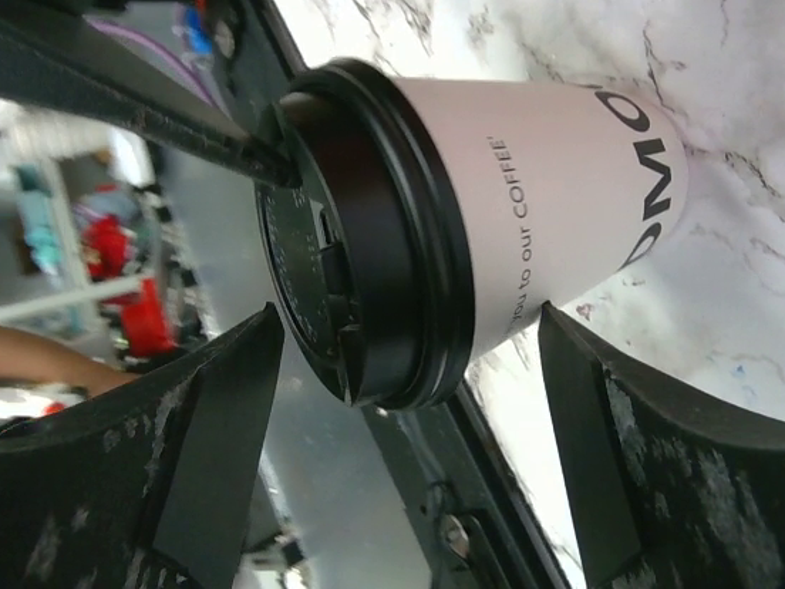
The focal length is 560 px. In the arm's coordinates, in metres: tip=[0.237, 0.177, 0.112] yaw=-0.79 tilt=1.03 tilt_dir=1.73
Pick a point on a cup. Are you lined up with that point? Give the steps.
Cup: pixel (454, 205)
Going straight down, the gripper lands at: (409, 324)
Error right in the picture ~ 0.025 m
Error up in the picture ~ 0.039 m
Picture right, in the arm's axes = (cos(yaw), sin(yaw)) = (cos(-0.79), sin(-0.79)) = (0.704, -0.710)
Picture up, in the arm's axes = (-sin(yaw), cos(yaw)) = (0.710, 0.704)
Move = error right * picture right + error up * picture up = 0.025 * (0.704, -0.710) + 0.039 * (0.710, 0.704) = (0.045, 0.010) m
New position = tip + move = (0.237, 0.177) + (0.045, 0.010) = (0.282, 0.187) m
Distance to move = sqrt(0.045**2 + 0.010**2) = 0.046 m
Lined up (within 0.02 m)? 0.046 >= 0.02, so no
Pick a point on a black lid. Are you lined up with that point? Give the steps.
Black lid: pixel (366, 246)
Going straight down, the gripper lands at: (409, 324)
Error right in the picture ~ 0.020 m (measured in the arm's xy plane; from this camera angle, the point appears left of the landing spot)
Error up in the picture ~ 0.032 m
Picture right, in the arm's axes = (cos(yaw), sin(yaw)) = (cos(-0.79), sin(-0.79)) = (0.704, -0.710)
Picture up, in the arm's axes = (-sin(yaw), cos(yaw)) = (0.710, 0.704)
Move = error right * picture right + error up * picture up = 0.020 * (0.704, -0.710) + 0.032 * (0.710, 0.704) = (0.037, 0.008) m
New position = tip + move = (0.237, 0.177) + (0.037, 0.008) = (0.274, 0.185) m
Distance to move = sqrt(0.037**2 + 0.008**2) = 0.038 m
Lined up (within 0.02 m)? 0.038 >= 0.02, so no
